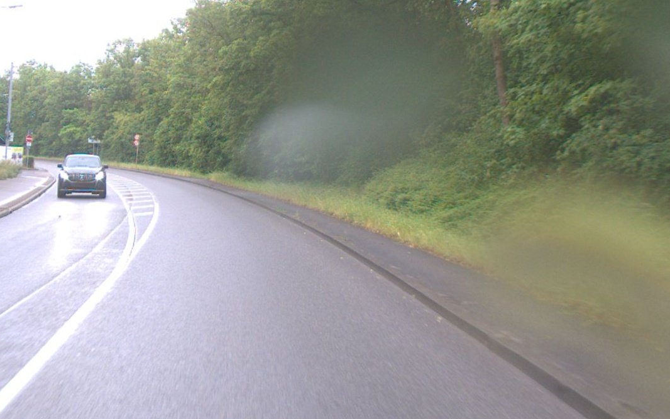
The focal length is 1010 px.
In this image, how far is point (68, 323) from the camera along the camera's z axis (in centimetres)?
963

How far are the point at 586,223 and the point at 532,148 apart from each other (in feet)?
14.3

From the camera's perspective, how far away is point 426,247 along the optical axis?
59.3 feet

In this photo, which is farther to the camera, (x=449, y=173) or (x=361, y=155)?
(x=361, y=155)

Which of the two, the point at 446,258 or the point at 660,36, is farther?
the point at 660,36

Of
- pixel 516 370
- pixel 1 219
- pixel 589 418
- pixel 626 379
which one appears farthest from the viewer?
pixel 1 219

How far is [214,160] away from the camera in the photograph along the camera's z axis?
78555mm

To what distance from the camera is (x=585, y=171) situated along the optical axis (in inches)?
756

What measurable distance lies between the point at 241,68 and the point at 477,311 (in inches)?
1975

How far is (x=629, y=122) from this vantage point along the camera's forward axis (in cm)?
1891

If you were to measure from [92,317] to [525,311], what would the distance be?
428 cm

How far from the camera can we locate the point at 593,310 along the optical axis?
33.9 feet

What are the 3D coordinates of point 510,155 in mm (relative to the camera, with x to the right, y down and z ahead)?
(4017, -1199, 23631)

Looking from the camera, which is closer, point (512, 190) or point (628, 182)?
point (628, 182)

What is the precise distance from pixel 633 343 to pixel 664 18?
973cm

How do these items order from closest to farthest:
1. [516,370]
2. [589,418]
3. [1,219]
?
[589,418] < [516,370] < [1,219]

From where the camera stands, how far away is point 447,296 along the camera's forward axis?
37.3ft

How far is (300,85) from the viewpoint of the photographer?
148ft

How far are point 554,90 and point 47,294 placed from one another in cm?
1462

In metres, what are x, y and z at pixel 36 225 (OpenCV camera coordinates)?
(-7.01, 0.37, 23.47)

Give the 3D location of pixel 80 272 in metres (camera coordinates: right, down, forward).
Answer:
(-3.54, 0.84, 13.97)

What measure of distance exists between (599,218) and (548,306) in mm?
9132

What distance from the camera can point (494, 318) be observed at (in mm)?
9843
